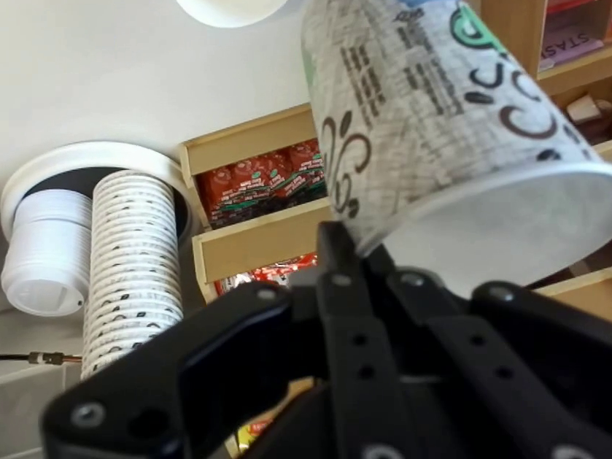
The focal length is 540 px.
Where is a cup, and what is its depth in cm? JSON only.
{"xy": [473, 186], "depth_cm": 12.7}
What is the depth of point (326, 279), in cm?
12.8
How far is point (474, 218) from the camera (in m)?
0.18
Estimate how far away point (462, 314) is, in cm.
10.6
